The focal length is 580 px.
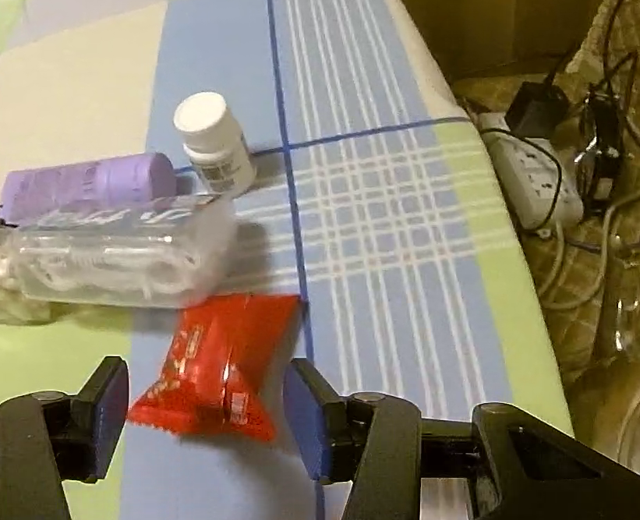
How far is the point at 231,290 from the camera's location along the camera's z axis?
0.799 ft

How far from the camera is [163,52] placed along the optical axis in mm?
343

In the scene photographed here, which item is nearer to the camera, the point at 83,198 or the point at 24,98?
the point at 83,198

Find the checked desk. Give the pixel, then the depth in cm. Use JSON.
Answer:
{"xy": [371, 191], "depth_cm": 26.2}

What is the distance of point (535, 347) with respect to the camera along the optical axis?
21.0cm

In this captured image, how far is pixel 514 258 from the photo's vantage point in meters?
0.233

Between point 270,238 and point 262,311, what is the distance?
50 millimetres

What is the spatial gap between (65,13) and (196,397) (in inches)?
13.99

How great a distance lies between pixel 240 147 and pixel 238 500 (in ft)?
0.493

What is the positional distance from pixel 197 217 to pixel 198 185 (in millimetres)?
57

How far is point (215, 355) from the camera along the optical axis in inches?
7.65

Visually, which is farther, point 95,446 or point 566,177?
point 566,177

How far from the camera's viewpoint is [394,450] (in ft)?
0.267

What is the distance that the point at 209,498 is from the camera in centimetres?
19.6

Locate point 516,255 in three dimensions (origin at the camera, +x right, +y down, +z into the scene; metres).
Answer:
(0.082, -0.001, 0.233)

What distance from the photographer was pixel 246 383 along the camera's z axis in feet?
0.632

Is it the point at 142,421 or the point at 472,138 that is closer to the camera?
the point at 142,421

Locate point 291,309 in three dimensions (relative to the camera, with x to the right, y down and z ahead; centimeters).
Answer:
(-1.1, 1.9, 22.4)

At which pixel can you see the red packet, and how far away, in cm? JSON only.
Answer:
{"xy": [218, 367], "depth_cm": 19.2}
